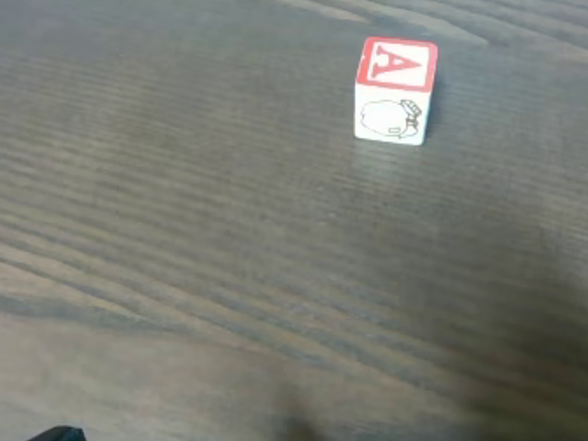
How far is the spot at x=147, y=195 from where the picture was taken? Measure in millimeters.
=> 242
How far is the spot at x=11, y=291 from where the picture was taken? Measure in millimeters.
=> 222
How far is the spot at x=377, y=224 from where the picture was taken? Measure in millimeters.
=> 223
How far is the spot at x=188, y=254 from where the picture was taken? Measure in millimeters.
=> 223
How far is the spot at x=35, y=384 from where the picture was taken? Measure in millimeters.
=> 200
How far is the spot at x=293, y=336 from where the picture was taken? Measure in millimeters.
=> 200
